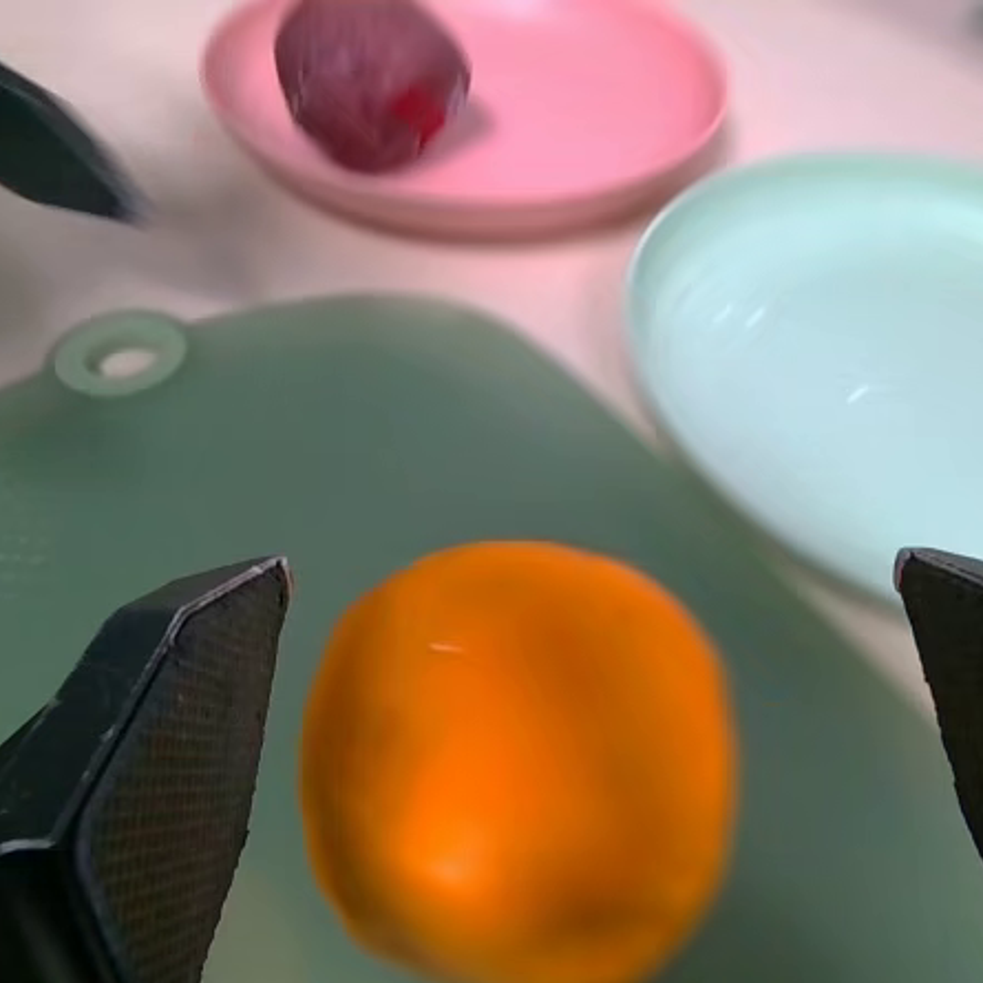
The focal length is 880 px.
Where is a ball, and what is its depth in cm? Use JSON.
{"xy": [515, 763], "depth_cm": 10.9}
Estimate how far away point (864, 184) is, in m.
0.307
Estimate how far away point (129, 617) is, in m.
0.074
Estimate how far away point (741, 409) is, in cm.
24.1
